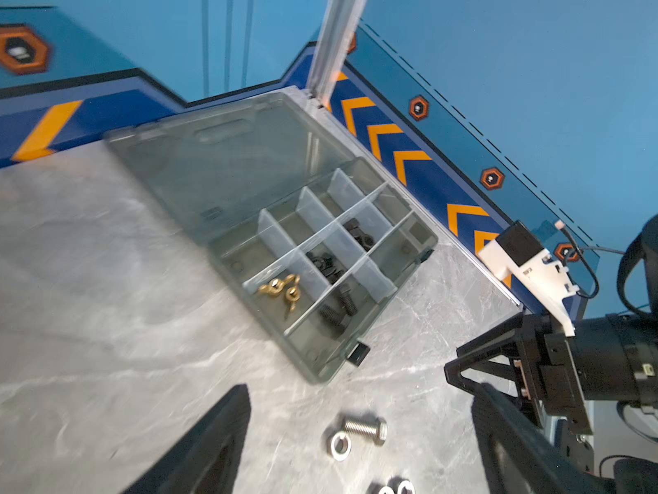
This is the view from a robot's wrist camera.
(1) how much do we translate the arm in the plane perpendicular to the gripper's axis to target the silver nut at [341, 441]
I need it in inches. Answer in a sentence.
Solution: Before approaching the silver nut at [341, 441], the arm must first move 1.0 inches left and 9.3 inches down.
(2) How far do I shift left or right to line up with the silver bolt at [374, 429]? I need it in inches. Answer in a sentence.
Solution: Laterally, the silver bolt at [374, 429] lies away from the gripper tips by 0.5 inches right.
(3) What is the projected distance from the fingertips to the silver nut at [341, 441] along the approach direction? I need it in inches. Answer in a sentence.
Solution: The remaining forward travel before the fingers are even with the silver nut at [341, 441] is 4.7 inches.
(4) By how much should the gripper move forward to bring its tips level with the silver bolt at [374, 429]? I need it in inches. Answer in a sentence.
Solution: The fingertips would draw even with the silver bolt at [374, 429] after a forward move of 5.2 inches.
